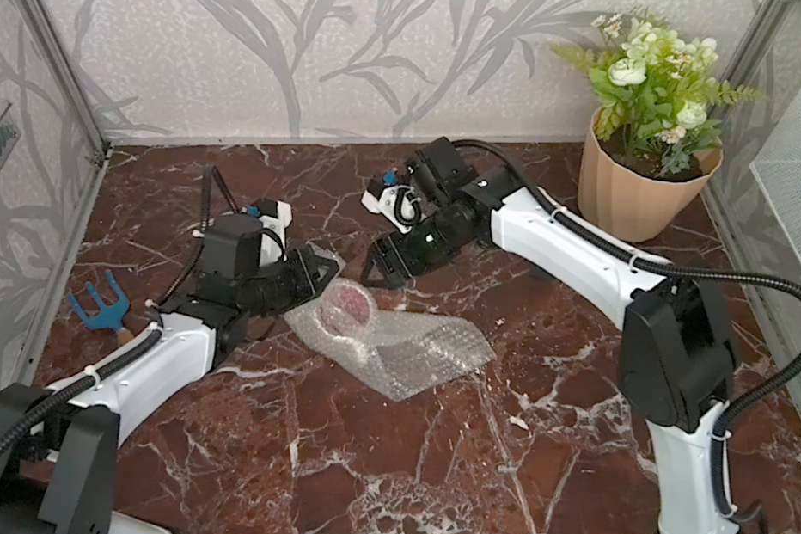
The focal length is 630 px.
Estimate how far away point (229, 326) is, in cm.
66.5
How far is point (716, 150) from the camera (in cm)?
98.2
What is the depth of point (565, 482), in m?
0.835
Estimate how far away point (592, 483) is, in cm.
83.9
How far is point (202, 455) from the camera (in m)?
0.860
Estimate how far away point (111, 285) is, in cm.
102.7
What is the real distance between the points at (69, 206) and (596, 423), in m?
0.975
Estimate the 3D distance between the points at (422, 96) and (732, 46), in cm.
54.9
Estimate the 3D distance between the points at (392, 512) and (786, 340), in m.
0.695
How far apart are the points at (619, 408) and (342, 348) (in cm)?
40.4
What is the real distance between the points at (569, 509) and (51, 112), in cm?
103.6
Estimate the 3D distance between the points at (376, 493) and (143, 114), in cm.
80.9
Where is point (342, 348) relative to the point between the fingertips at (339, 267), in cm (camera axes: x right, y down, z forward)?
0.5, 11.4, 0.5
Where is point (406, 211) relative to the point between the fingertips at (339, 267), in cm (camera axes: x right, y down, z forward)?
9.2, -8.0, -4.9
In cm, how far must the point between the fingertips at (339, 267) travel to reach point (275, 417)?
23.0
